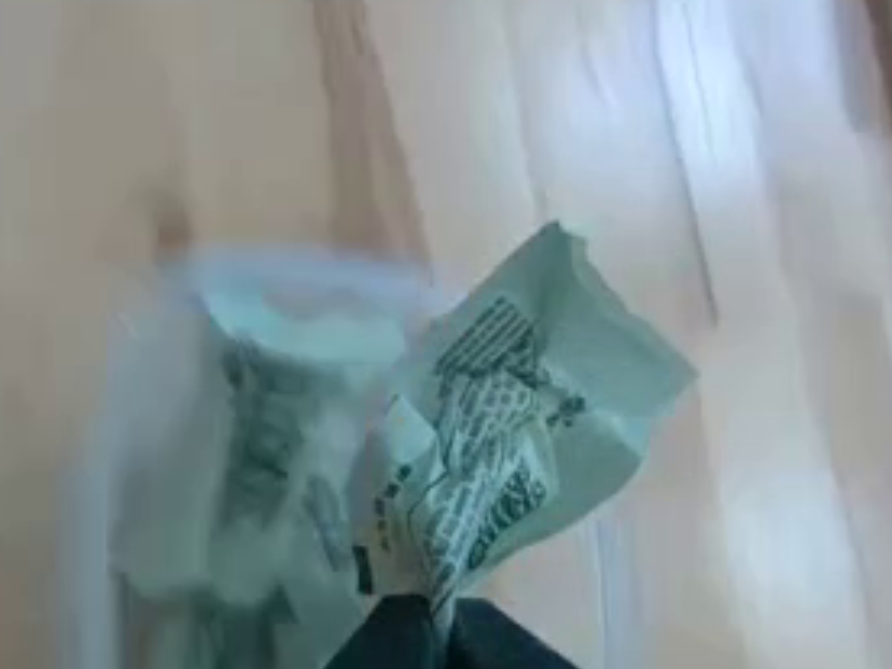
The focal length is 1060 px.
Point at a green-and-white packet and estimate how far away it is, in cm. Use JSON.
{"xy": [541, 379], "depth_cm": 11.7}
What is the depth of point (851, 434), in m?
0.288
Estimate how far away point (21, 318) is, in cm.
17.9
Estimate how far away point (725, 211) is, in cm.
28.2
